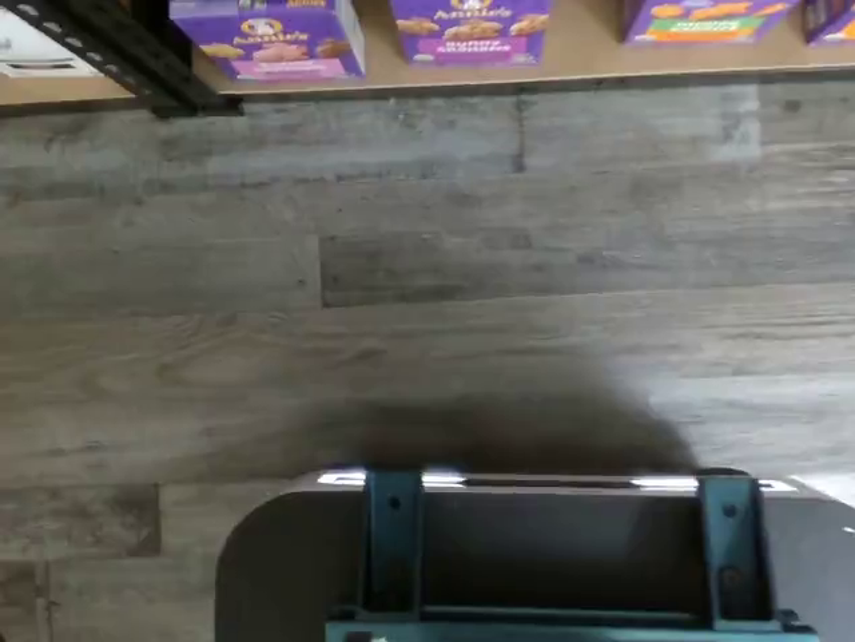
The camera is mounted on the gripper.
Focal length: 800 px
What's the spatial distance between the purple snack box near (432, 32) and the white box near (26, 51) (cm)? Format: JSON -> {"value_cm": 40.0}
